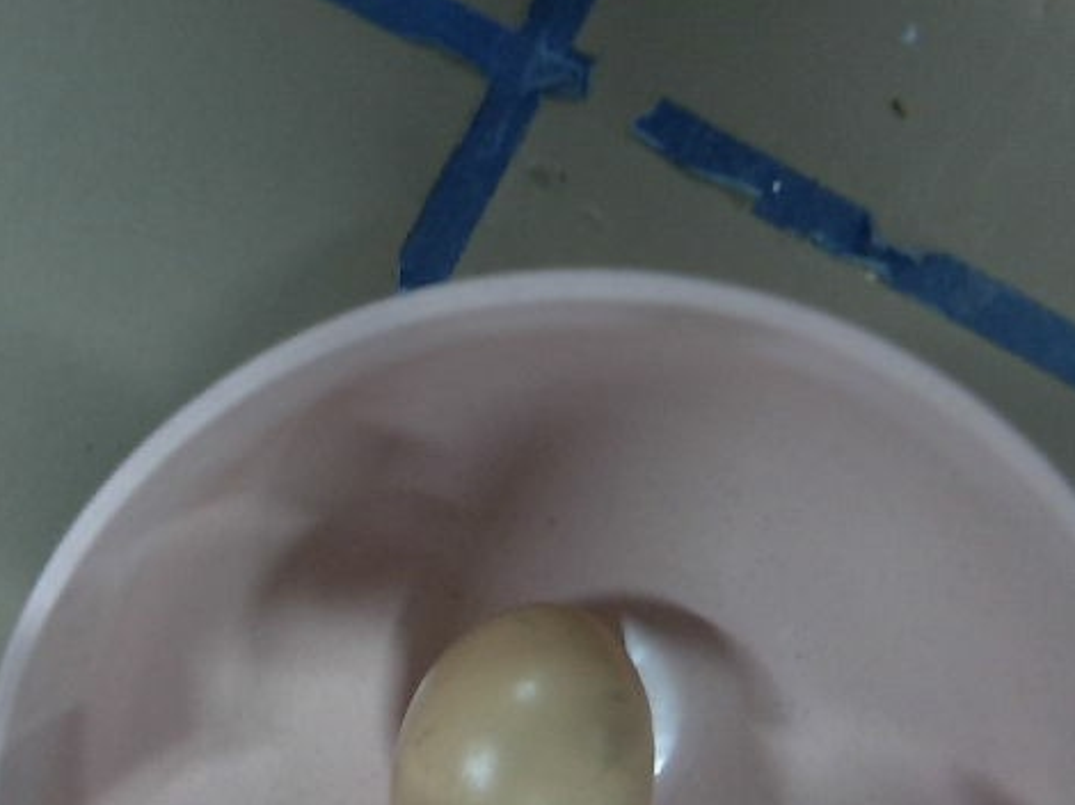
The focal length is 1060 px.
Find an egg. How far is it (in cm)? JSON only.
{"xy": [524, 751], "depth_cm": 16.3}
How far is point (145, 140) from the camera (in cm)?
18.7
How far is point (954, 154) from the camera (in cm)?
18.3
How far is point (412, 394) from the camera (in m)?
0.179
